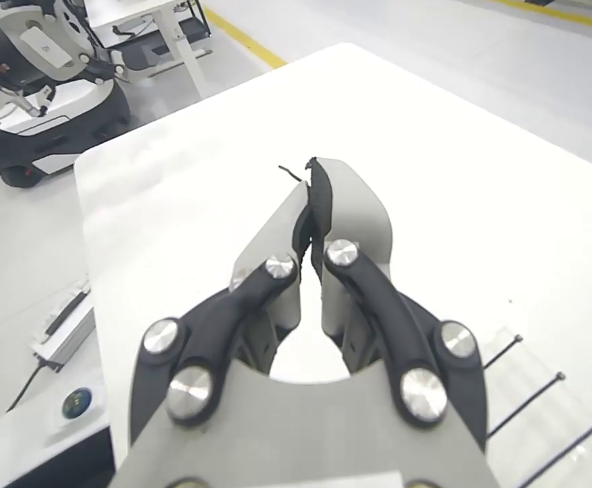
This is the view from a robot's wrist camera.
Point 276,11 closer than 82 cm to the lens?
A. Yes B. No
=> B
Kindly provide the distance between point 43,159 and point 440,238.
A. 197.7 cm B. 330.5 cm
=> A
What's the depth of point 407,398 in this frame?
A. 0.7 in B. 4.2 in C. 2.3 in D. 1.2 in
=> C
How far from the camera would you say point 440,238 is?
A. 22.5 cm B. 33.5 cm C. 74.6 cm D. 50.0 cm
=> B
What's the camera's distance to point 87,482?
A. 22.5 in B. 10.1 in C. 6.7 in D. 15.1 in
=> A
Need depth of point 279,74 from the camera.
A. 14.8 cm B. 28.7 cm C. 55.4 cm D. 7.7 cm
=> C
